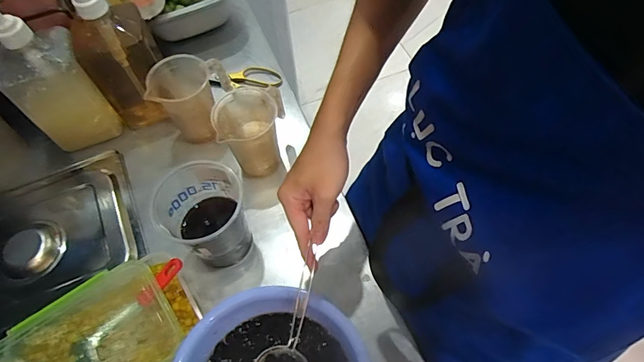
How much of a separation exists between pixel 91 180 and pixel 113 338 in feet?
0.999

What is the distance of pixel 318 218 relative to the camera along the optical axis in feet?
1.415

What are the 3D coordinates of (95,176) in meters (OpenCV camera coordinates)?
(-0.378, -0.007, 0.679)

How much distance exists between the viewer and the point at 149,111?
717mm

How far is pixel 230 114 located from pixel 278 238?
0.205 m

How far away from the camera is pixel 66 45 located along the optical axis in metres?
0.596

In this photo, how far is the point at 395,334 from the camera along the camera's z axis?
1.748 ft

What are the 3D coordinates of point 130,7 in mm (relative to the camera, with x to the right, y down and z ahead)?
(-293, -266, 625)

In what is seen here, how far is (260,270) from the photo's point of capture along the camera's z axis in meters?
0.589

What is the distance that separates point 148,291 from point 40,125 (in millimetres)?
343

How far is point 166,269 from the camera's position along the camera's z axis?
52.3 centimetres

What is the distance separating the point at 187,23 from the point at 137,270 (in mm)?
478

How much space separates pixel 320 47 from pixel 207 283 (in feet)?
4.835

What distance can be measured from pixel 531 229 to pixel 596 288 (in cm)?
5.1

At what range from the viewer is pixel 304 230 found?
0.440m

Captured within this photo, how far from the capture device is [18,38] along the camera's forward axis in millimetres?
555

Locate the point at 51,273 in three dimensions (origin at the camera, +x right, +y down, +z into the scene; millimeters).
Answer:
(-394, 135, 595)

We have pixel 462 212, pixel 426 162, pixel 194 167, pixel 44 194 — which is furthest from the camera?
pixel 44 194

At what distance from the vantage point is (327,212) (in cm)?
42.7

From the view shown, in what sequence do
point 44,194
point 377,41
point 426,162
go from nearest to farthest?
point 426,162
point 377,41
point 44,194

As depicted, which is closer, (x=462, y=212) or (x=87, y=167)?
(x=462, y=212)

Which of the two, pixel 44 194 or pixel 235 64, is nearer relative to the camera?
pixel 44 194

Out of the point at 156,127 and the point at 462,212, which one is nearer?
the point at 462,212
